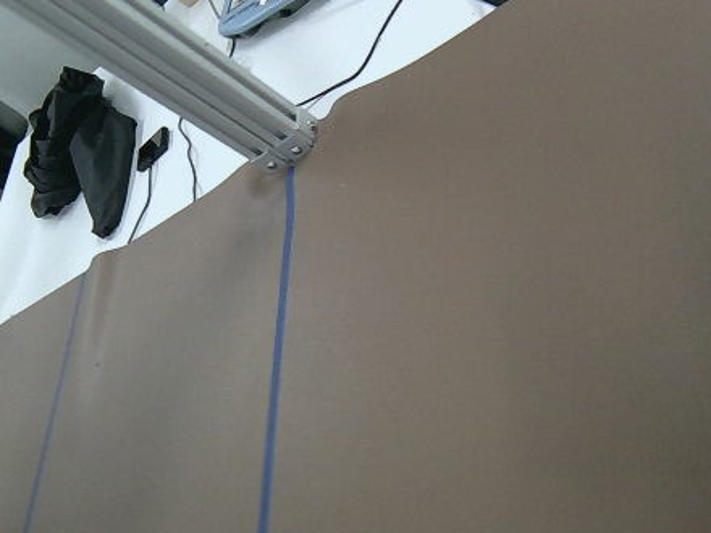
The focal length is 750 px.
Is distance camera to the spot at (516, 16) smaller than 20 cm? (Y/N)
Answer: N
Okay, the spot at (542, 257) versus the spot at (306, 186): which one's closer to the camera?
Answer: the spot at (542, 257)
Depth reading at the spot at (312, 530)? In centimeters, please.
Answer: 49.8 cm
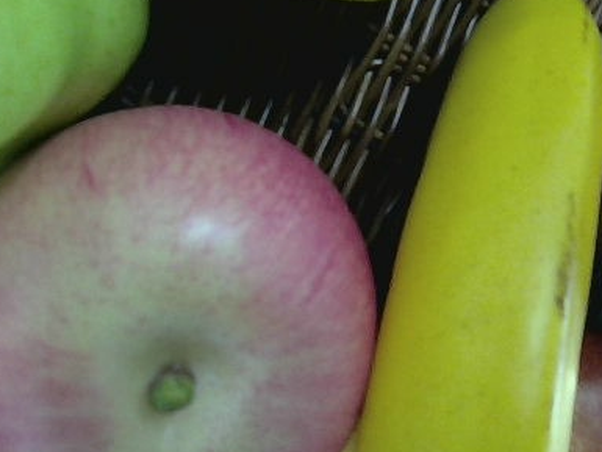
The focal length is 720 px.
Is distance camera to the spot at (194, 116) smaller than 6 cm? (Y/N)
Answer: N
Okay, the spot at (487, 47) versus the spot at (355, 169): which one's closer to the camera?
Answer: the spot at (487, 47)
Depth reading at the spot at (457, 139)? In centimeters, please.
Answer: 14.8 cm
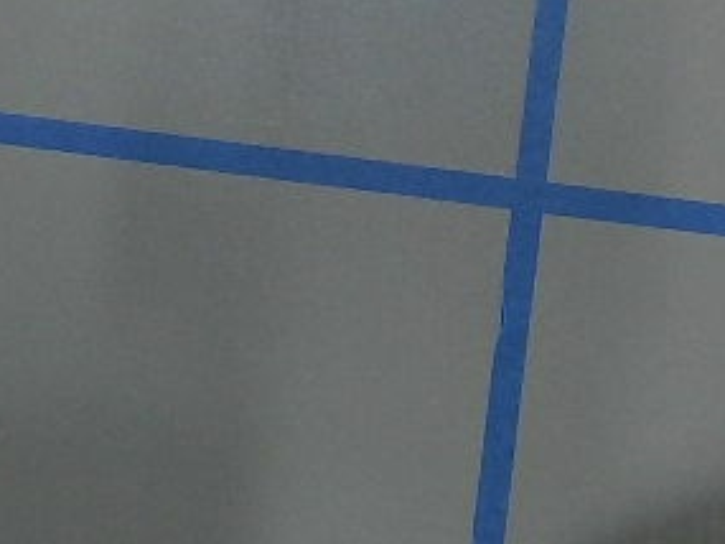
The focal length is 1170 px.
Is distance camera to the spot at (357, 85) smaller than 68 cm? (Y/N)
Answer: Y
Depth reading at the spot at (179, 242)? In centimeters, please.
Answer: 36.7 cm
